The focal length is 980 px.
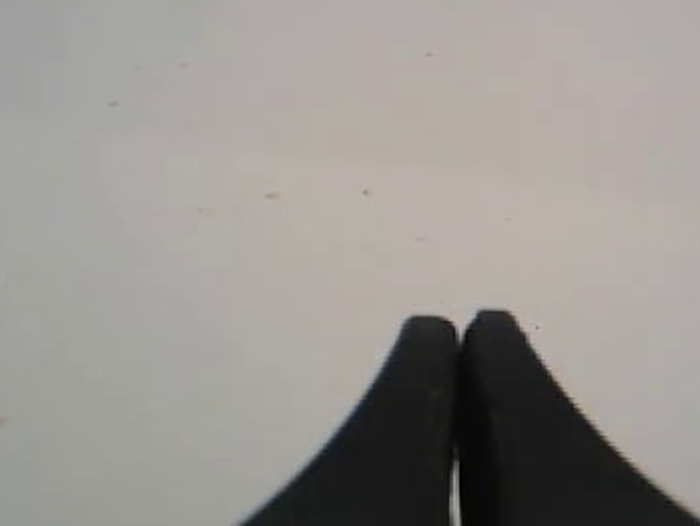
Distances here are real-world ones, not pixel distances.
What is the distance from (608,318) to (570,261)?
0.035 m

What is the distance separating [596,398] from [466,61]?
0.796ft

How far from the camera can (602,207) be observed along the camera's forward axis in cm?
43.1

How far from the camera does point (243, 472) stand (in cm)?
33.1

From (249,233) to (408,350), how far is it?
319 millimetres

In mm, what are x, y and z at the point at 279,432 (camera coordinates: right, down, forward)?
(-23, 56, 342)

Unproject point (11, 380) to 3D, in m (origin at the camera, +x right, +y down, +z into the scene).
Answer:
(-0.116, 0.039, 0.364)

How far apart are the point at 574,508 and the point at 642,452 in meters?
0.273

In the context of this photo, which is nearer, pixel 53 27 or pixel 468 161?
pixel 468 161

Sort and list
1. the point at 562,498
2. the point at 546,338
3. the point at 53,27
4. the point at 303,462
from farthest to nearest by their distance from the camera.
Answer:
the point at 53,27 → the point at 546,338 → the point at 303,462 → the point at 562,498

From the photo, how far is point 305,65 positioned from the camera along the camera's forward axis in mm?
528

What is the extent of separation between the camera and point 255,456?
0.335 meters

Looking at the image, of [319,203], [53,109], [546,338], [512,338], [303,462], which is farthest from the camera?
[53,109]

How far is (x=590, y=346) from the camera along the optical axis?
368mm

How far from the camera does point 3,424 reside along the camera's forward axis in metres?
0.350

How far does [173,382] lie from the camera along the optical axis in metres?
0.360

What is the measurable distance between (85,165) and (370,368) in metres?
0.179

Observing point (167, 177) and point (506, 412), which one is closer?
point (506, 412)

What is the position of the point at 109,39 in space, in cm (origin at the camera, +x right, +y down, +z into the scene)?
(-13.1, -12.3, 55.0)

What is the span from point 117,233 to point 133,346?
0.067m

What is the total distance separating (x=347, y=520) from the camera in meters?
0.074

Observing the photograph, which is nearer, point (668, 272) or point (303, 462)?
point (303, 462)

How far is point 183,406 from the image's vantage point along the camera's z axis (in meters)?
0.352
